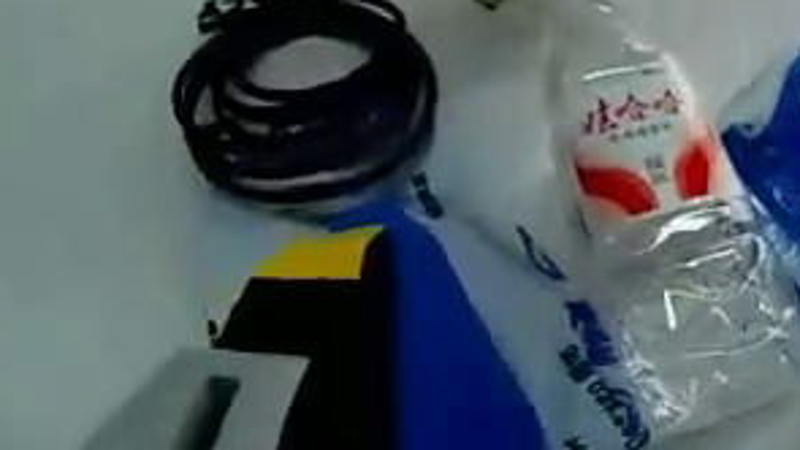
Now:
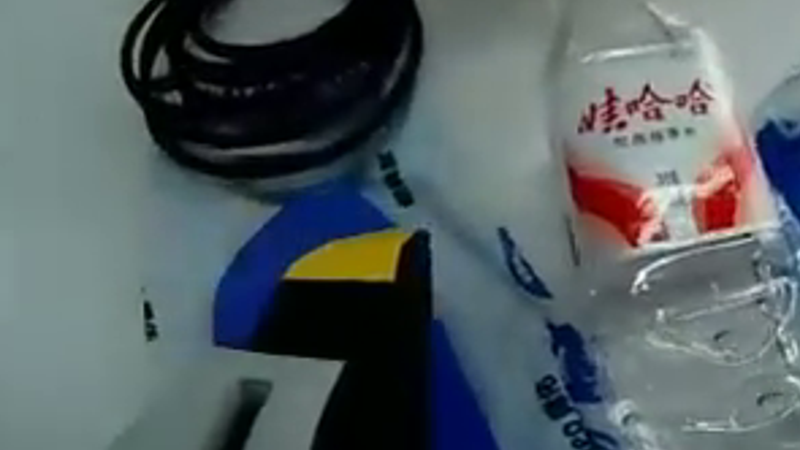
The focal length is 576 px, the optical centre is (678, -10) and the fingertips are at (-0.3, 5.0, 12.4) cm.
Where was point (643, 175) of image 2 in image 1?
[635, 162]
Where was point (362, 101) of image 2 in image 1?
[391, 134]
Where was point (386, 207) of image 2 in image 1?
[421, 219]
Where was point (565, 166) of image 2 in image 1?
[572, 165]
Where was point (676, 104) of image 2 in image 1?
[654, 107]
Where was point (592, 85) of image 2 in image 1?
[587, 97]
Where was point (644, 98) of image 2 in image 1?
[629, 105]
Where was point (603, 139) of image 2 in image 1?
[600, 138]
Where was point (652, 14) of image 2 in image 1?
[626, 45]
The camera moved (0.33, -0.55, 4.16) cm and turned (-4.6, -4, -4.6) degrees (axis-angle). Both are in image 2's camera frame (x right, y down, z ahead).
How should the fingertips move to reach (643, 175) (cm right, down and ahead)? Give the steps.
Same point in image 1: (635, 162)
Lens distortion: small
Without the rotation = (635, 162) rotated by (4.6, 4, 4.6) degrees = (664, 110)
Shift in y = 110 - 175 = -65 px
Pixels from centre = 110 - (-10) = 120 px
Depth = (focal length * move down - pixels from centre * move ahead) / shift = (576 * (-0.55) - 120 * 4.16) / (-65) = (-316.8 - 499.2) / (-65) = -816 / (-65) = 12.6 cm
Right of the camera: about -0.8 cm
Down from the camera: about 4.2 cm
From the fingertips = (right, down, depth) - fingertips = (-0.8, 4.2, 12.6) - (-0.3, 5.0, 12.4) = (-0.5, -0.8, 0.2) cm
Between the fingers? yes
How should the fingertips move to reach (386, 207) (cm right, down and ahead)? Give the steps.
Same point in image 1: (421, 219)
Lens distortion: significant, but it mostly cancels in the depth
Without the rotation = (421, 219) rotated by (4.6, 4, 4.6) degrees = (459, 143)
Shift in x = 459 - 386 = 73 px
Pixels from centre = 459 - 678 = -219 px
Depth = (focal length * move right - pixels from centre * move ahead) / shift = (576 * 0.33 - (-219) * 4.16) / 73 = (190.08 - (-911.04)) / 73 = 1101.12 / 73 = 15.1 cm
Right of the camera: about -9.0 cm
Down from the camera: about 6.7 cm
From the fingertips = (right, down, depth) - fingertips = (-9.0, 6.7, 15.1) - (-0.3, 5.0, 12.4) = (-8.7, 1.7, 2.7) cm
Between the fingers? no
